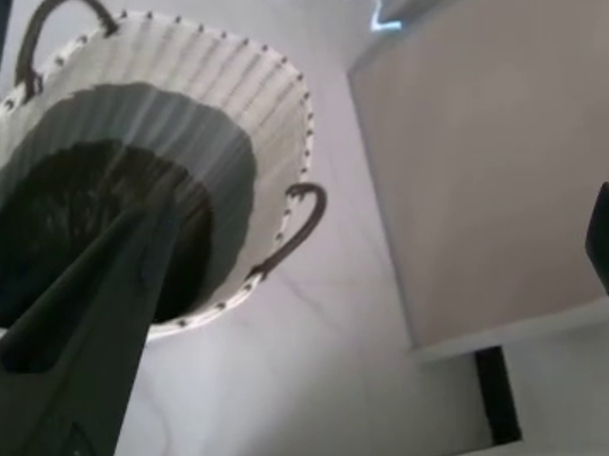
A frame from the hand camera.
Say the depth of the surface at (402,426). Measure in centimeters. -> About 122.1 centimeters
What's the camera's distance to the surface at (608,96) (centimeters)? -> About 99.5 centimeters
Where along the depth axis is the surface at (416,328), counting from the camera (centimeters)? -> About 130.7 centimeters
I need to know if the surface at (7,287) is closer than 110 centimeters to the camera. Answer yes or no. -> Yes
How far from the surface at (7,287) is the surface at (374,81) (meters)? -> About 1.111 meters
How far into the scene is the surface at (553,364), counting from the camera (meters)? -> About 1.219 meters
